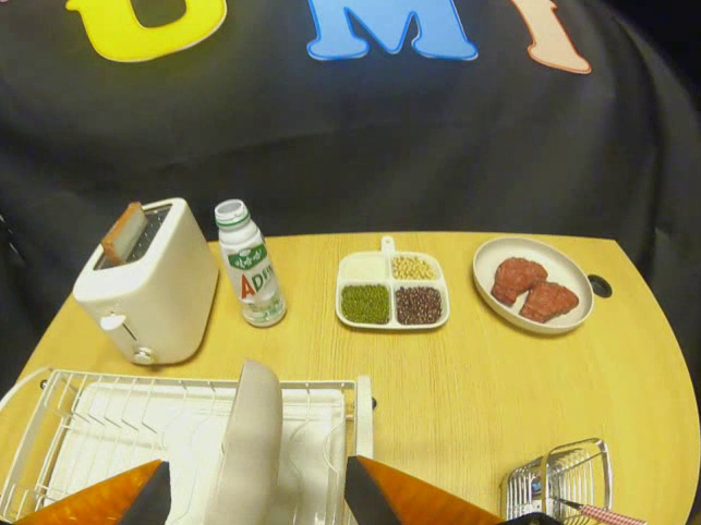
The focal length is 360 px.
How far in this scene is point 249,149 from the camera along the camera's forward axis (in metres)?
0.646

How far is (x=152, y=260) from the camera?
0.359 meters

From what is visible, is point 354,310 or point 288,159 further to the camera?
point 288,159

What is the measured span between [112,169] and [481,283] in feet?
2.365

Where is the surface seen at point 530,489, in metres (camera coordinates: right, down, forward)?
(0.191, 0.222, 0.239)

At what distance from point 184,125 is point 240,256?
1.296ft

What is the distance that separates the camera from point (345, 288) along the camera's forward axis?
1.732ft

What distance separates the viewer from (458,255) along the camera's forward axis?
0.614 meters

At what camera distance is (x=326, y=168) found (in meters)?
0.699

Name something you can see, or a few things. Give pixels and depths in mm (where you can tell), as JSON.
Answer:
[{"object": "light wooden table", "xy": [482, 399], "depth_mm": 382}, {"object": "small wire basket", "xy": [564, 481]}, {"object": "green label", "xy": [249, 261], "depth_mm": 405}, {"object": "white toaster", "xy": [148, 290], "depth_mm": 344}, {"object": "white wire dish rack", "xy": [68, 431]}, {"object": "red checked handle", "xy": [596, 513]}]

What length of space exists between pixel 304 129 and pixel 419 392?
0.550 meters

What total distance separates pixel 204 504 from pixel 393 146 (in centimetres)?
73.0

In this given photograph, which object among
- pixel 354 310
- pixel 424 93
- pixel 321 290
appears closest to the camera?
pixel 354 310

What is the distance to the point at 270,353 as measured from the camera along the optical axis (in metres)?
0.444

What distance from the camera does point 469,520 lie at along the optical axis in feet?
0.260

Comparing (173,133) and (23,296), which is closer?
(173,133)

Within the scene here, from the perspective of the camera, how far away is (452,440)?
0.338 meters

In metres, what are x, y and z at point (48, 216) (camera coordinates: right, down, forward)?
(-0.675, -0.166, 0.609)
